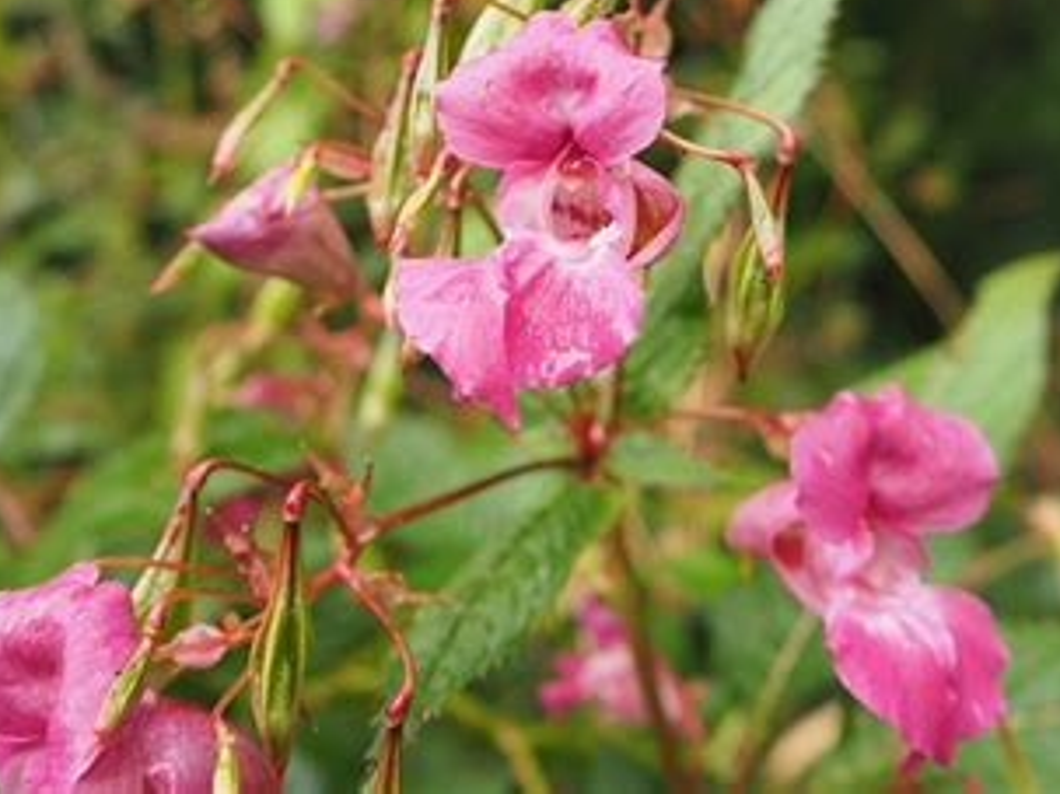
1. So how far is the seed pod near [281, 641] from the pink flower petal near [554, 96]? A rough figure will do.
2 in
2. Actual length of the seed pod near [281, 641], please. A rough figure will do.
1 in
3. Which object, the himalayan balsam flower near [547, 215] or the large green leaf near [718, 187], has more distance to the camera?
The large green leaf
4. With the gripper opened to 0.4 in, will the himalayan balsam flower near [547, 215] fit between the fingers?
Nope
